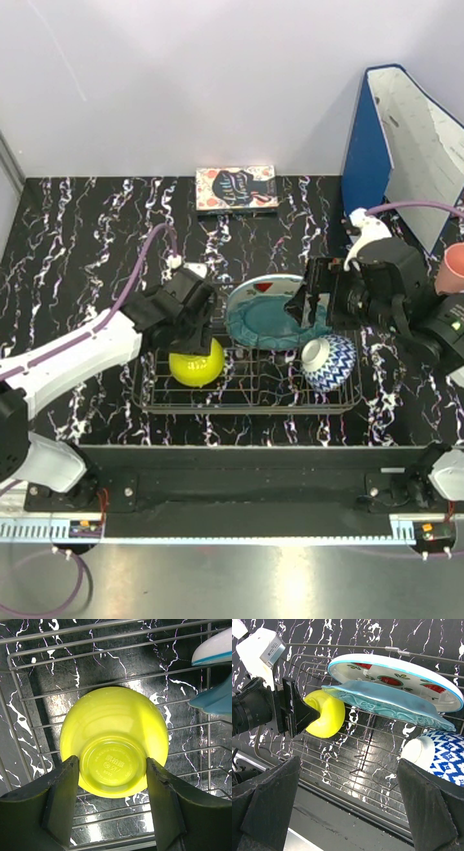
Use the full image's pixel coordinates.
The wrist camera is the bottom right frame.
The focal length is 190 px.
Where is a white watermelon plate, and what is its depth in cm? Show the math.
Pixel: (394, 674)
Edge pixels: (331, 659), (463, 699)
Size in the image = √((463 - 331)² + (699 - 659)²) = 138 px
Actual size ≈ 17.5 cm
Depth = focal length × actual size / size in the image = 190 × 17.5 / 138 = 24.1 cm
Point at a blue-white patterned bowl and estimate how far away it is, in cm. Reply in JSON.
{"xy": [443, 752], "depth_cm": 25.5}
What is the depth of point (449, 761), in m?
0.249
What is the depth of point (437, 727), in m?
0.308
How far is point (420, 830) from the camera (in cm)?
10.0
